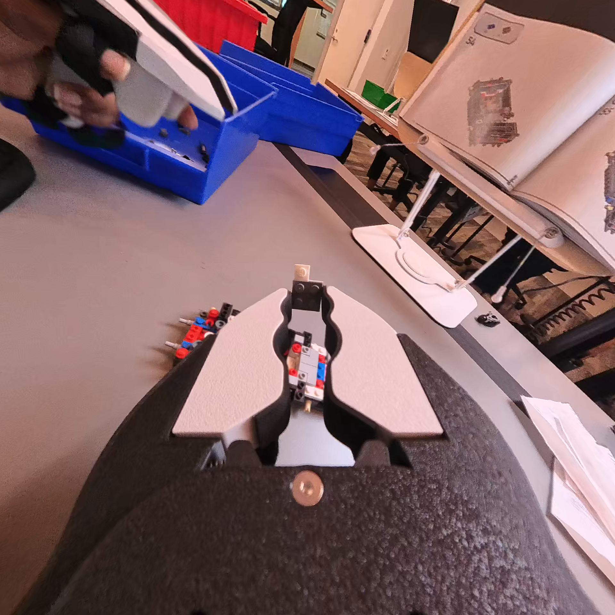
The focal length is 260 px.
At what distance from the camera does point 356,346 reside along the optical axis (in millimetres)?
89

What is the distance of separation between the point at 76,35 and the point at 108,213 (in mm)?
141

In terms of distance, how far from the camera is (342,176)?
0.621 meters

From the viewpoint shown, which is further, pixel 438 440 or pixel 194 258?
pixel 194 258

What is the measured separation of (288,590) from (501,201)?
1.246 feet

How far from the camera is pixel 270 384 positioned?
7.5cm

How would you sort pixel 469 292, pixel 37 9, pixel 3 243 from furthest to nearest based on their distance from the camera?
1. pixel 469 292
2. pixel 3 243
3. pixel 37 9

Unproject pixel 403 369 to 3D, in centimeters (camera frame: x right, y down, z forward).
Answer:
(3.0, 1.9, 8.0)

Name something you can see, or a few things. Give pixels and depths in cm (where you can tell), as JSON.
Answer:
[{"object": "blue parts bin", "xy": [199, 166]}, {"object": "black studded plate", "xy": [307, 299], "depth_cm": 13.8}, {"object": "open instruction book", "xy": [499, 100], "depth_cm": 28.8}, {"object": "model", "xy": [306, 369], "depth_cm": 20.7}, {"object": "white stand", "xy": [416, 273], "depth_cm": 42.9}]

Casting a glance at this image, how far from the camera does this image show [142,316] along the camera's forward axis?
0.205 metres

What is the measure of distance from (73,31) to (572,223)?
41.0cm

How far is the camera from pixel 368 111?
168.4cm

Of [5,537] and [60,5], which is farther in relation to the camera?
[60,5]

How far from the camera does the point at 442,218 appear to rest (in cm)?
334.8

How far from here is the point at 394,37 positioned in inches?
158.35

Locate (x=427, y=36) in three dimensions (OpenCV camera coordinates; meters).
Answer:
(0.692, -1.558, 1.485)

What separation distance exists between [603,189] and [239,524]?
38.4 cm

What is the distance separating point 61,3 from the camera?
0.490 feet
